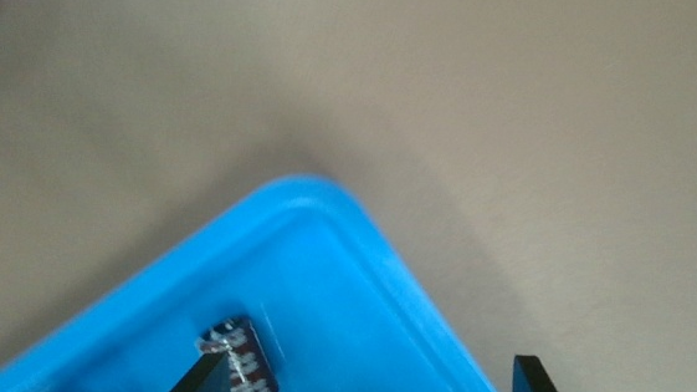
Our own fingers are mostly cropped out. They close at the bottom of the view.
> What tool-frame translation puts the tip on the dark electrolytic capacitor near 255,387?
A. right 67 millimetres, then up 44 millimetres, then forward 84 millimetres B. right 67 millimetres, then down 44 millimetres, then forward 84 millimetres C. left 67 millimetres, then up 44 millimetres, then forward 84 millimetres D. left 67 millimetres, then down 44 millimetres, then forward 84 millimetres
D. left 67 millimetres, then down 44 millimetres, then forward 84 millimetres
